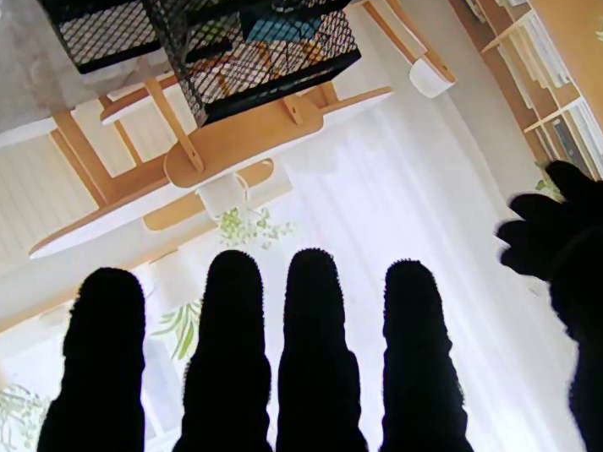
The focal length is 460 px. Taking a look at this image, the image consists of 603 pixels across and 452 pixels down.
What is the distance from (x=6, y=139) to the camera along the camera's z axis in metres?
0.472

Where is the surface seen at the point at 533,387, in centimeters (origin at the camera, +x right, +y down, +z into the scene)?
(26.5, 18.4, 50.8)

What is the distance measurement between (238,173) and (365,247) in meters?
0.157

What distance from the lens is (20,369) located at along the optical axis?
1.520ft

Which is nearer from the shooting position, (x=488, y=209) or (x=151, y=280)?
(x=151, y=280)

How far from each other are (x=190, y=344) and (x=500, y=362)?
1.108 ft

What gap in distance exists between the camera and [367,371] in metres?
0.476

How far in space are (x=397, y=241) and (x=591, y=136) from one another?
0.305 meters

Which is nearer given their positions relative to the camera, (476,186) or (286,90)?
(286,90)

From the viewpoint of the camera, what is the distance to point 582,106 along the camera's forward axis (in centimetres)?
57.5

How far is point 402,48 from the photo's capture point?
549mm

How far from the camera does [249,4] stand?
21.0 cm

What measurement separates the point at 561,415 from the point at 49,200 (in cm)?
60.6

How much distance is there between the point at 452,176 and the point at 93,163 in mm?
392

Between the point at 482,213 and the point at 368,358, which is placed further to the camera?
the point at 482,213

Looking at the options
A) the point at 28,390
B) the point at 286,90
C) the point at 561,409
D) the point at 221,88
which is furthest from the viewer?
the point at 561,409

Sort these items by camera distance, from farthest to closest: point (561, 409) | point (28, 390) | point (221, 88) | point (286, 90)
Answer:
point (561, 409)
point (28, 390)
point (286, 90)
point (221, 88)

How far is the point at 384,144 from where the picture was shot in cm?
52.1

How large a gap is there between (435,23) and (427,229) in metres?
0.258

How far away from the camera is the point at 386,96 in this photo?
1.742 feet

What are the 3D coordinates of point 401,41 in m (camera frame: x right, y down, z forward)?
(0.120, -0.220, 0.550)

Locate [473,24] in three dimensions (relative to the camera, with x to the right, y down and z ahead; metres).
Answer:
(0.214, -0.250, 0.567)

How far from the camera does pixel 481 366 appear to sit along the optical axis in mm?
498
